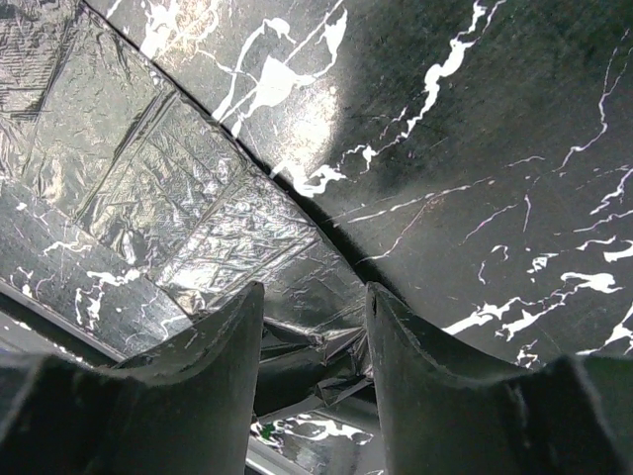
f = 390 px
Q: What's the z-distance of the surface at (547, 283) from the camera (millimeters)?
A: 173
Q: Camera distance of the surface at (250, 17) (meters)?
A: 0.137
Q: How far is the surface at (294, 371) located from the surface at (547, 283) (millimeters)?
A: 138
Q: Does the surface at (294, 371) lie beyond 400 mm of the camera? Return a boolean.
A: False
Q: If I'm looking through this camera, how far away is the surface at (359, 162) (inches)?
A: 6.3
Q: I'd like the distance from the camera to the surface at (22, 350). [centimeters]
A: 33.9
